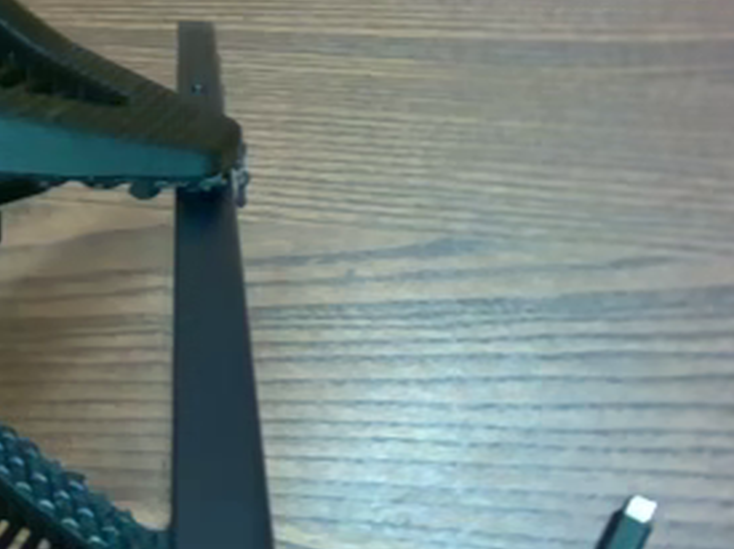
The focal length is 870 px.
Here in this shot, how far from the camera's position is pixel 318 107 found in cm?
37.8

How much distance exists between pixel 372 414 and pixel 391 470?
0.02m

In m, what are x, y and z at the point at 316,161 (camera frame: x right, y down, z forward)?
(-0.023, -0.047, 0.369)

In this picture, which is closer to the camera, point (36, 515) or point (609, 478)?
point (36, 515)

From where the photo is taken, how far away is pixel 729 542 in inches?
12.61

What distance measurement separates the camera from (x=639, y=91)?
1.263 ft

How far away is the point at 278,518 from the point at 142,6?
241 millimetres

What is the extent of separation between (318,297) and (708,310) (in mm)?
144

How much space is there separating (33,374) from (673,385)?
242mm

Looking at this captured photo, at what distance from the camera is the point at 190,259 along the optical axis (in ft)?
0.32

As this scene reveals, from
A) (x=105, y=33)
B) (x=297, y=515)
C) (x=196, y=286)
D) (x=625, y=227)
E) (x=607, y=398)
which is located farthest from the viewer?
(x=105, y=33)

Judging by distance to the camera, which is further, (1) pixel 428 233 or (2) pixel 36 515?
(1) pixel 428 233

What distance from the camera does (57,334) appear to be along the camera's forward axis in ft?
1.10

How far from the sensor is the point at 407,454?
12.80 inches

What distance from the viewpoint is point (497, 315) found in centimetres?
34.7

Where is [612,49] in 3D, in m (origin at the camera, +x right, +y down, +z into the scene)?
(0.099, -0.093, 0.392)

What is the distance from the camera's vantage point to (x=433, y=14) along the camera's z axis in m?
0.40

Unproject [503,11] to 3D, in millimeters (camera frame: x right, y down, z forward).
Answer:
(56, -113, 398)

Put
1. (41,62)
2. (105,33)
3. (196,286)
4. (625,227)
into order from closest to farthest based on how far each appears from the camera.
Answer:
(196,286) → (41,62) → (625,227) → (105,33)

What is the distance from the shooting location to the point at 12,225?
35.3cm

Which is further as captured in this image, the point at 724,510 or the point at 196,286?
the point at 724,510

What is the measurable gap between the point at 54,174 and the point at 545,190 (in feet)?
0.95

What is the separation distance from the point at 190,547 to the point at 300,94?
1.091 ft
